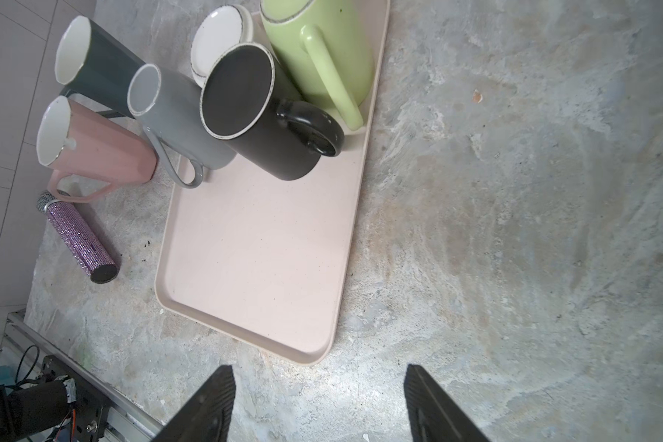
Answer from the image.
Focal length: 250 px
<question>To hide the white mug @ (228, 28), which half of the photo should you cover, the left or right?</question>
<answer>left</answer>
<question>Which way should the wrist camera pan, left or right, to push the white mug @ (228, 28) out of the image soonest?</question>
<answer>right</answer>
